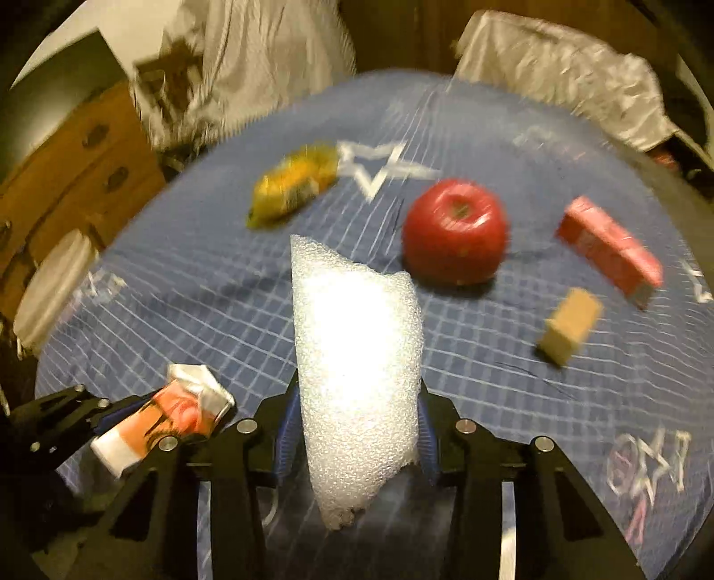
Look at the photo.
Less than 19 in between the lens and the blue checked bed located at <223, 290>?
Yep

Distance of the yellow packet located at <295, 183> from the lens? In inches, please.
About 9.9 in.

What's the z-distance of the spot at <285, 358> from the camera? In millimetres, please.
Depth: 170 mm.

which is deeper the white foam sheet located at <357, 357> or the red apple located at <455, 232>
That's the red apple.

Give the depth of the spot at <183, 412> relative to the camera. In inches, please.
4.9 in, roughly.

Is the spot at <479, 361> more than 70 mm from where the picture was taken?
Yep

